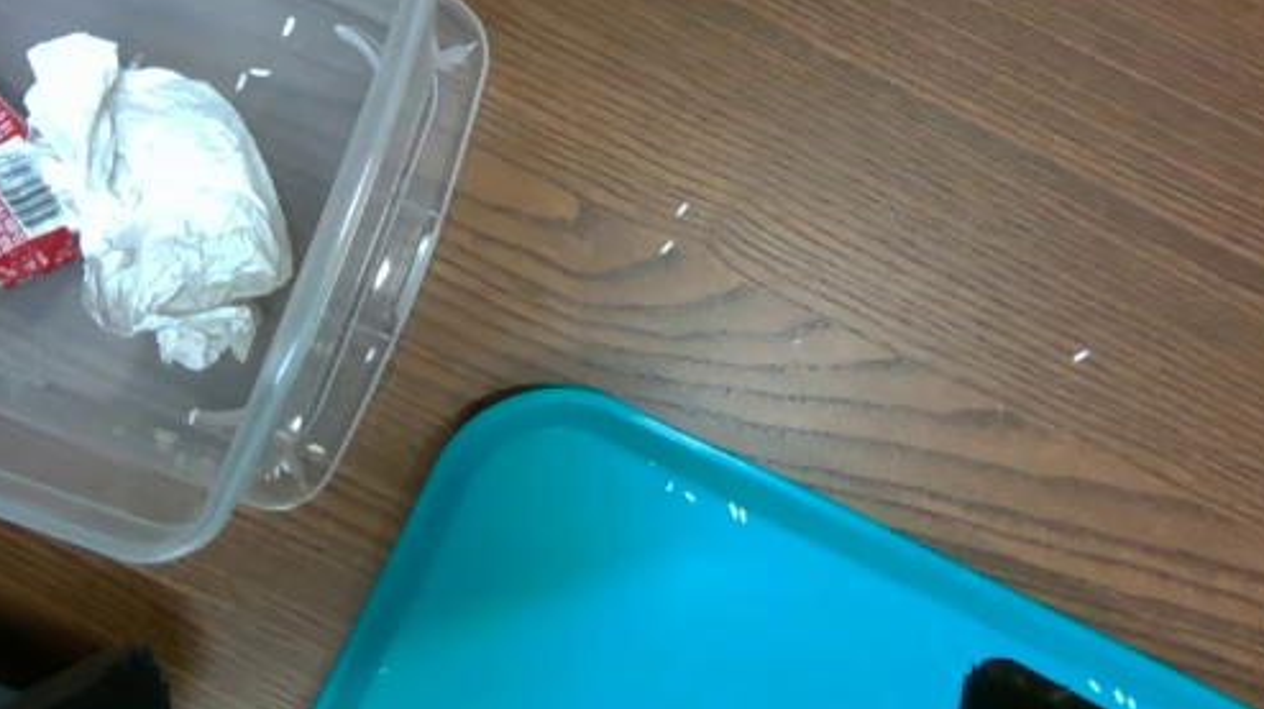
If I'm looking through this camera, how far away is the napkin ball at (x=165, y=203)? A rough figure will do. Roughly 25 centimetres
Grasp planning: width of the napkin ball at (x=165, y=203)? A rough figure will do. Roughly 6 centimetres
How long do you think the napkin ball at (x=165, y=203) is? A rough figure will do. Roughly 10 centimetres
